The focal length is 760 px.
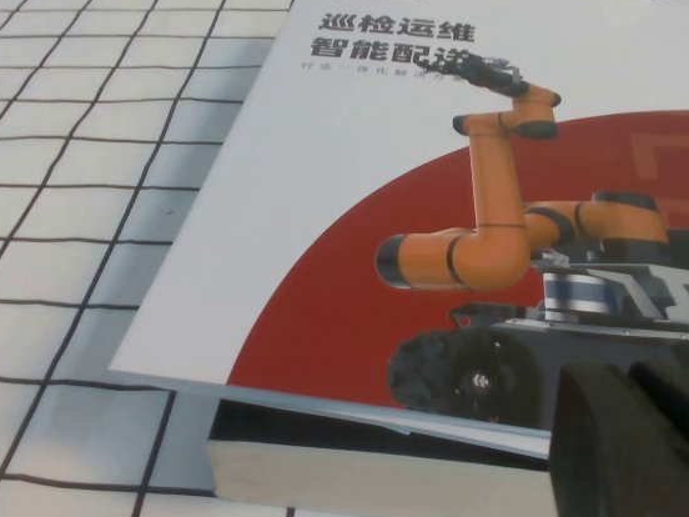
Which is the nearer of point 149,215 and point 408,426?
point 408,426

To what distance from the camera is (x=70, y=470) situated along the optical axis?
257mm

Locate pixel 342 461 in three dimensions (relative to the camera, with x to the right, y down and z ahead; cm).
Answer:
(-0.1, 5.8, 21.7)

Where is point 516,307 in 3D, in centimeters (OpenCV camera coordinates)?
(5.0, 1.4, 22.4)

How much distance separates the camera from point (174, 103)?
1.378 feet

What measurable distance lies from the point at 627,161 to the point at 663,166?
0.040 feet

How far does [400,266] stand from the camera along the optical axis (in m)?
0.24

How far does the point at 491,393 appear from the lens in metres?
0.20

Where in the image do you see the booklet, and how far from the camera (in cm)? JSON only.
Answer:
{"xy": [456, 196], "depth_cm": 26.3}

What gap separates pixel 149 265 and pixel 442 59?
0.518 feet

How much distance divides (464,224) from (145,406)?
13.1cm

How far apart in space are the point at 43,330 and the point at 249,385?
5.25 inches

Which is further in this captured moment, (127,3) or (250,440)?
(127,3)

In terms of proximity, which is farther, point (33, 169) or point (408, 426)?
point (33, 169)

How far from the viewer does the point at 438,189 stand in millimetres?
267

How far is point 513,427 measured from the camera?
19.7cm

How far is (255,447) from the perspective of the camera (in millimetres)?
217

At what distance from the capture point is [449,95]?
315mm
